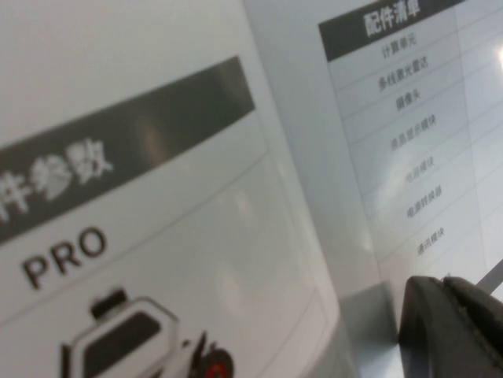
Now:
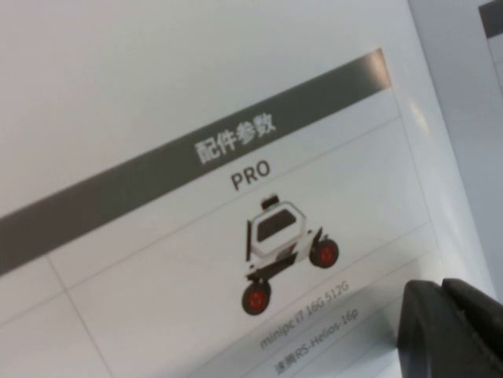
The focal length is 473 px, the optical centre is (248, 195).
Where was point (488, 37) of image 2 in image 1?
[329, 60]
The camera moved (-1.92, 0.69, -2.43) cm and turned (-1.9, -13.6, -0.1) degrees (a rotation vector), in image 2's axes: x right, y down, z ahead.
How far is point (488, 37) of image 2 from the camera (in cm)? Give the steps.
Match in image 1: (329, 60)
Lens distortion: small
With the camera's turn undone = (329, 60) rotated by (1.9, 13.6, 0.1) degrees = (454, 32)
Disparity in x = 454 - 488 = -34 px
Pixels from centre = 454 - 248 = 206 px
Depth = (focal length · move right - pixels from centre · move ahead) / disparity = (473 · (-1.92) - 206 · (-2.43)) / (-34) = (-908.16 - (-500.58)) / (-34) = -407.58 / (-34) = 12.0 cm
